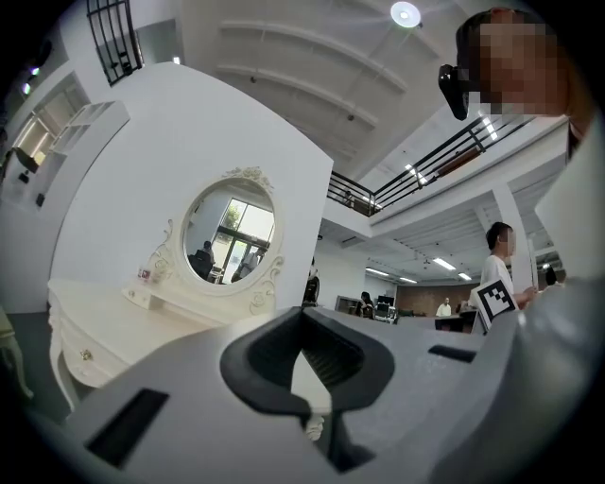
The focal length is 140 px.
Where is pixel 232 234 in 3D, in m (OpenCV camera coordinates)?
(-0.360, -0.018, 0.697)

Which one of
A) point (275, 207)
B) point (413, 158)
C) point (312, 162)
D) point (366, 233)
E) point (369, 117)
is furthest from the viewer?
point (413, 158)

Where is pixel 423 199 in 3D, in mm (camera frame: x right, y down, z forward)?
(2016, -636, 1880)

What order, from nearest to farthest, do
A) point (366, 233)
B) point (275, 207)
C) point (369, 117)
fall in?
point (275, 207), point (366, 233), point (369, 117)

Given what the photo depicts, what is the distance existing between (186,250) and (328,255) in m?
3.76

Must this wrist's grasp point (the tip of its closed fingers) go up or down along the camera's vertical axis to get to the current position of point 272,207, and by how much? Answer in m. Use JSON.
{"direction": "up", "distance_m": 0.223}

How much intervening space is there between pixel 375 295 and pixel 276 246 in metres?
5.55

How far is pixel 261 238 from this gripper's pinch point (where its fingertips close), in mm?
661

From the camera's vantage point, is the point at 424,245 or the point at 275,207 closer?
the point at 275,207

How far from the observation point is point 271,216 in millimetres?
773

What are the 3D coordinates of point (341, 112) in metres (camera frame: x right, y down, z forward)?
(1.313, -4.133, 3.649)

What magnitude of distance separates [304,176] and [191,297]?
0.95 meters

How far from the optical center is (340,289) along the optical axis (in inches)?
155.57

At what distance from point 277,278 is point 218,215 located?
45.9cm

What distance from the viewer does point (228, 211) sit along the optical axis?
28.22 inches

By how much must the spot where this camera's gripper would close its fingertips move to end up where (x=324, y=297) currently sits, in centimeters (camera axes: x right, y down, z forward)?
(63.4, 157.7, 363.1)

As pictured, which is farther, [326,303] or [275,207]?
[326,303]

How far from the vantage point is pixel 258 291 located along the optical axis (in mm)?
627

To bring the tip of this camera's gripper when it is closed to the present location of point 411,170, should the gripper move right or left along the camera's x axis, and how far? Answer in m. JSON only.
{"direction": "right", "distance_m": 2.406}

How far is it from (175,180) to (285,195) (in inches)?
25.87

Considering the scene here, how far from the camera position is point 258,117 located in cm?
94.3

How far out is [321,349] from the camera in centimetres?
7.9

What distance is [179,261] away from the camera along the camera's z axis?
0.55 meters

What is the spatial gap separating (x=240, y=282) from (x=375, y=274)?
5.57m

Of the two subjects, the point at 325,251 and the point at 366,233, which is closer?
the point at 366,233

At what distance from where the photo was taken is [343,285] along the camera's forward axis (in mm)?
4011

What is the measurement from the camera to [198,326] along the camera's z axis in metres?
0.46
